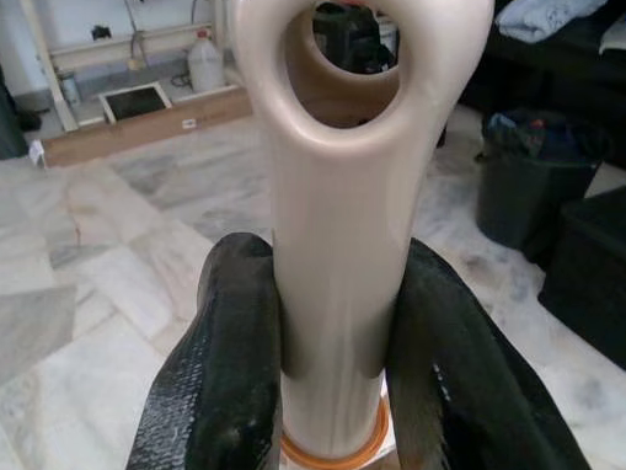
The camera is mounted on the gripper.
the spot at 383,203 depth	0.065 meters
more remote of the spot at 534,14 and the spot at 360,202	the spot at 534,14
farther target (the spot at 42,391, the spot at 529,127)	the spot at 529,127
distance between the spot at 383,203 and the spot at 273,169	0.015 meters
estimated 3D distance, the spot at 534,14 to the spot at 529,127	0.288 meters
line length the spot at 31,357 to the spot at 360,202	1.232 meters
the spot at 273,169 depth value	0.067 meters
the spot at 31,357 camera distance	1.087 meters
